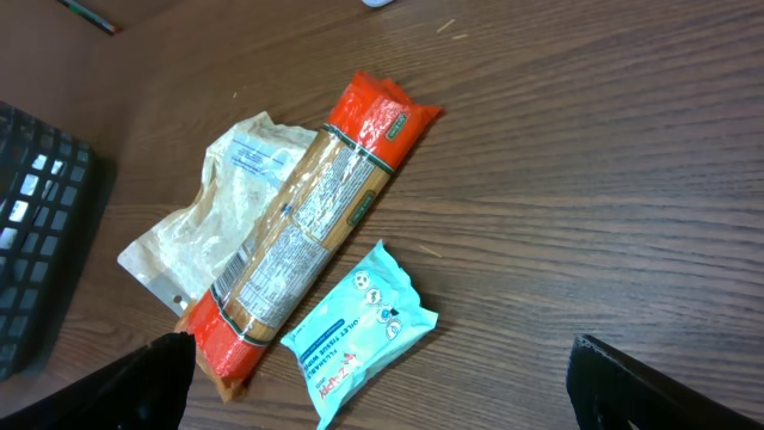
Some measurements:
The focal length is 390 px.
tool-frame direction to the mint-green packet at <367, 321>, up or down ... down
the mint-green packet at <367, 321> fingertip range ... 7.3 inches
